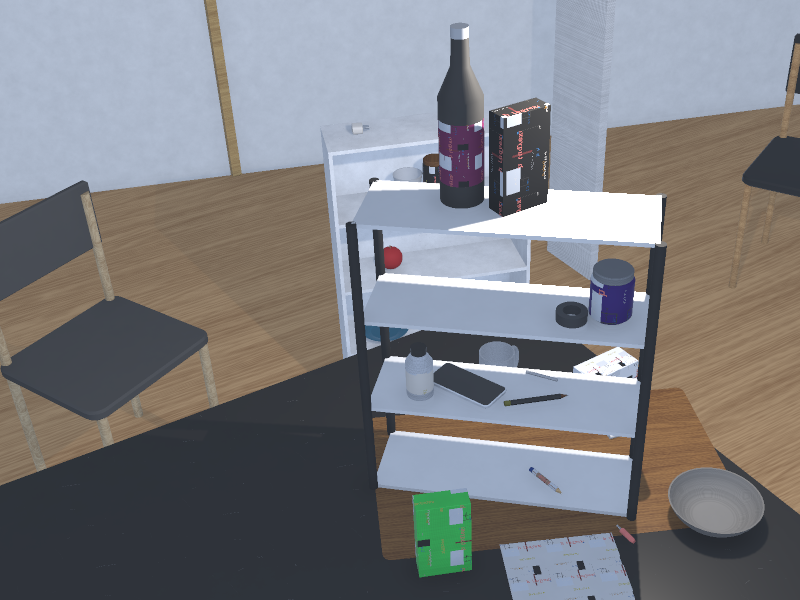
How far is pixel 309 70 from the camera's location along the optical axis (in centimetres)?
458.4

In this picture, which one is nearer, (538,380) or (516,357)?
(538,380)

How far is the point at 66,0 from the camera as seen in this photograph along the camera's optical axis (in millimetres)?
4226

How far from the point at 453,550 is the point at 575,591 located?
0.223 m

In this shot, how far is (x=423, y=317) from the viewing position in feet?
5.828

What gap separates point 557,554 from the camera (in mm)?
1827

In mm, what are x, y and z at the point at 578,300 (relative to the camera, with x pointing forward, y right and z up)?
(1798, 319, -1)

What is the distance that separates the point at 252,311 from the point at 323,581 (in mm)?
2089

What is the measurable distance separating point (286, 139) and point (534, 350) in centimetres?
268.7

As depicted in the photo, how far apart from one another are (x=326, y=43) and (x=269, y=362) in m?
1.712

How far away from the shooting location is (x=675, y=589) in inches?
68.83

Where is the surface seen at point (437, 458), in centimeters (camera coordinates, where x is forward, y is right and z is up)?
(204.5, 7.6, -32.3)

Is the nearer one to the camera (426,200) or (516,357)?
(426,200)

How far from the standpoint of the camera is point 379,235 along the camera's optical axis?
6.085 ft

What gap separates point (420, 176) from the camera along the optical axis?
2.941 meters

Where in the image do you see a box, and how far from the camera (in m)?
(442,532), 1.743 m

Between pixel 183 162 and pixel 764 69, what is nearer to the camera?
pixel 183 162

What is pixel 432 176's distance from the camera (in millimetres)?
2919
